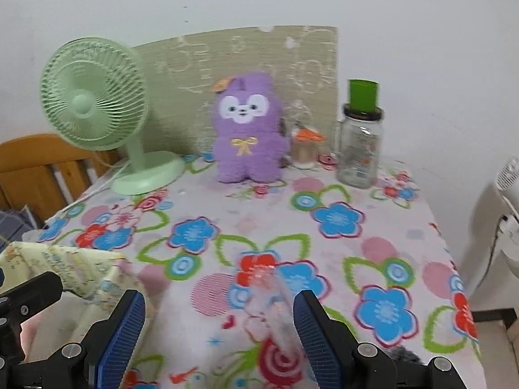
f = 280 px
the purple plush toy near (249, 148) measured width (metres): 0.12
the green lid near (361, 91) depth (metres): 0.36
